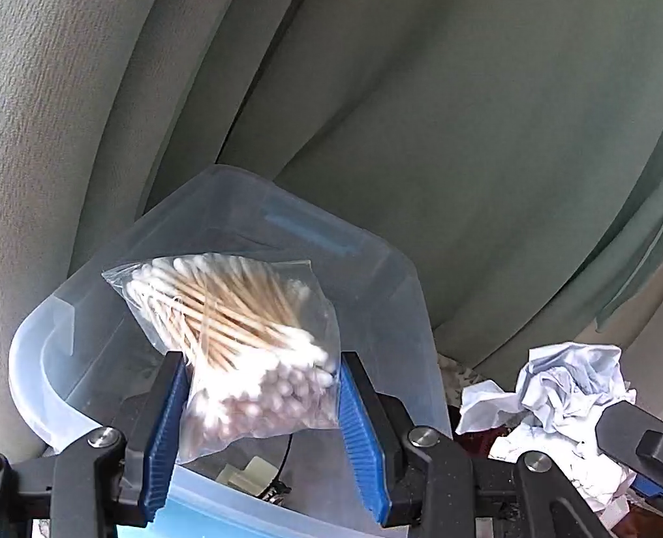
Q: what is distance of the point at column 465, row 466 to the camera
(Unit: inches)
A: 2.8 inches
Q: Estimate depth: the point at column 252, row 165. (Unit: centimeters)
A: 45.3 centimeters
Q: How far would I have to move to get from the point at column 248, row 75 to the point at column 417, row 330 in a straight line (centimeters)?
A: 30.4 centimeters
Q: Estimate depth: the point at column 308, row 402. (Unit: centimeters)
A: 11.8 centimeters
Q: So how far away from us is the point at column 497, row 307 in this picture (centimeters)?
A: 50.7 centimeters
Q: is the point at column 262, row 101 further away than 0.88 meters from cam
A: No
